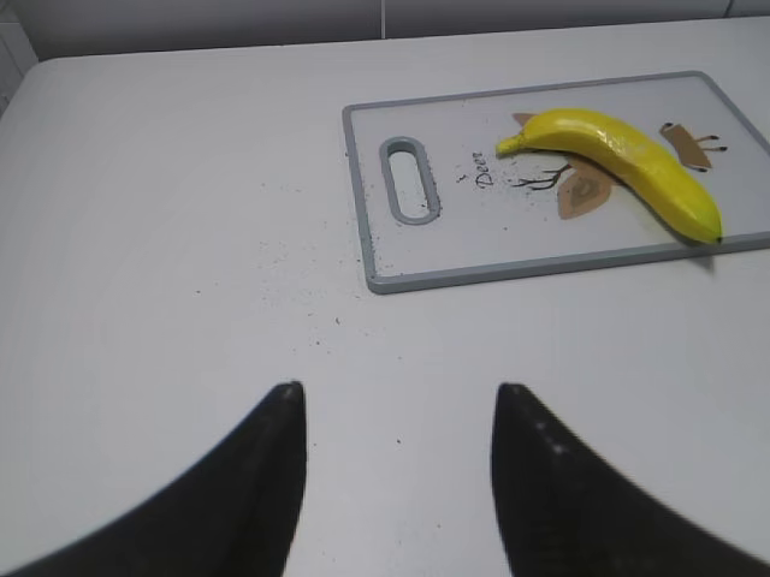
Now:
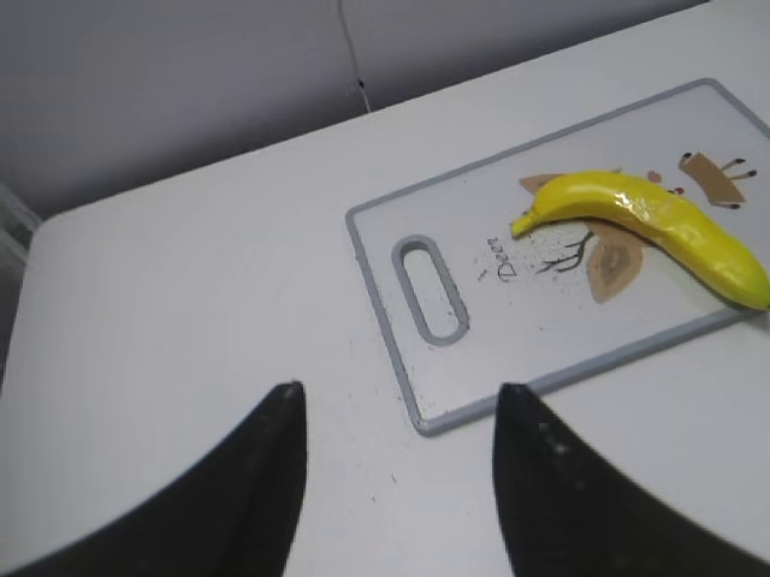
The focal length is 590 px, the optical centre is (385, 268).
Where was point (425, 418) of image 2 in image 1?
[379, 275]
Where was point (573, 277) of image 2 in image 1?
[544, 195]
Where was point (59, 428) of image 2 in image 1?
[14, 227]
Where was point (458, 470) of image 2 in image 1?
[401, 327]
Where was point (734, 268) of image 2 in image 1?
[692, 202]
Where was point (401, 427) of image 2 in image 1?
[355, 285]
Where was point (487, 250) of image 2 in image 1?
[471, 161]
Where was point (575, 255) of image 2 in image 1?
[550, 179]
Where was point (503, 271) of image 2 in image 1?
[481, 179]
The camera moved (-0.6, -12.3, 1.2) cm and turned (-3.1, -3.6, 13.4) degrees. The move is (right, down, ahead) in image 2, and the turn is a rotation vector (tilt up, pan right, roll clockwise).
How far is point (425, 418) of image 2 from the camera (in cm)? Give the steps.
Match in image 1: (379, 275)
Lens distortion: small
With the camera's turn undone = (379, 275) rotated by (3.1, 3.6, -13.4) degrees = (414, 240)
Disparity in y = 240 - 418 = -178 px
Pixels from centre = 240 - 268 = -28 px
Depth = (focal length × move down - pixels from centre × move ahead) / disparity = (590 × (-12.3) - (-28) × 1.2) / (-178) = (-7257 - (-33.6)) / (-178) = -7223.4 / (-178) = 40.6 cm
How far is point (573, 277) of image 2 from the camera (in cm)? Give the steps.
Match in image 1: (544, 195)
Lens distortion: small
With the camera's turn undone = (544, 195) rotated by (3.1, 3.6, -13.4) degrees = (560, 121)
Disparity in y = 121 - 277 = -156 px
Pixels from centre = 121 - 268 = -147 px
Depth = (focal length × move down - pixels from centre × move ahead) / disparity = (590 × (-12.3) - (-147) × 1.2) / (-156) = (-7257 - (-176.4)) / (-156) = -7080.6 / (-156) = 45.4 cm
